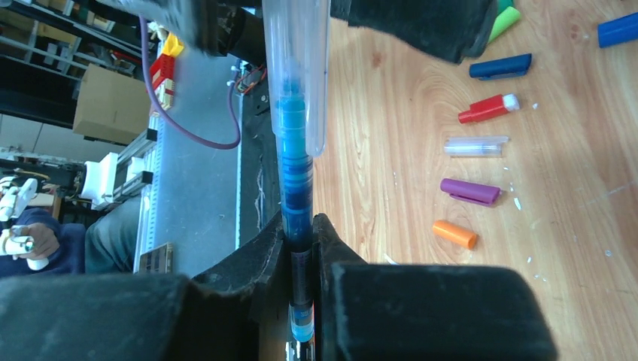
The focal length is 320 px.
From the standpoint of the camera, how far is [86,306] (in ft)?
0.103

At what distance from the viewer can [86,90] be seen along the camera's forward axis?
3.046 m

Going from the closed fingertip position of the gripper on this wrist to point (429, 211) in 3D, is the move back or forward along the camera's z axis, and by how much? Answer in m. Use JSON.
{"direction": "forward", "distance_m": 0.120}

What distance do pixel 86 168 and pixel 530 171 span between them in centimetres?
109.4

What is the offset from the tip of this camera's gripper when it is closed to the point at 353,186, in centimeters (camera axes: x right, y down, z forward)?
(4.4, -1.0, 18.3)

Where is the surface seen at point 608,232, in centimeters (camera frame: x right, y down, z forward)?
(17.2, 3.2, 18.8)

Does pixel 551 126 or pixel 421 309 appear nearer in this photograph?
pixel 421 309

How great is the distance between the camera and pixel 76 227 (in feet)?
3.438

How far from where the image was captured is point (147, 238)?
2.373 ft

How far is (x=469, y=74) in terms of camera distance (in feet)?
0.869

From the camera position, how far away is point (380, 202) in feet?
1.002

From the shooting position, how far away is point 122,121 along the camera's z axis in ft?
10.424

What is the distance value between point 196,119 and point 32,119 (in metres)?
4.061

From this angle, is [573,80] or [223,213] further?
[223,213]

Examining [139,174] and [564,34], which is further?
[139,174]

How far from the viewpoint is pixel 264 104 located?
18.33 inches

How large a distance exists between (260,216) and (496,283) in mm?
411

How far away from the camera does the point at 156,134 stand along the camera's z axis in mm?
799

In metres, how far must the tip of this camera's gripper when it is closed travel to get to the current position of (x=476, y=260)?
0.158

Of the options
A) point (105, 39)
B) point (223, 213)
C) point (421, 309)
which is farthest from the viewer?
point (105, 39)

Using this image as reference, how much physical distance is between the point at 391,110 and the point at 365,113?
0.032 m

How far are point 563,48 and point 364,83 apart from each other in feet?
0.565

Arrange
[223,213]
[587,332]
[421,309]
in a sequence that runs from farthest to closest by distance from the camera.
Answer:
[223,213]
[587,332]
[421,309]

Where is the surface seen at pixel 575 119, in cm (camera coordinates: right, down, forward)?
(17.0, -3.9, 20.8)

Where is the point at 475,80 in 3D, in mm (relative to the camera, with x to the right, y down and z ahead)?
(130, -79, 260)

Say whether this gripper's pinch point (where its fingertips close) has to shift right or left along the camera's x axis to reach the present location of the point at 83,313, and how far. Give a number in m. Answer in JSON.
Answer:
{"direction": "left", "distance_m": 0.017}

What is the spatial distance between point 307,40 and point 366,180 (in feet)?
0.816
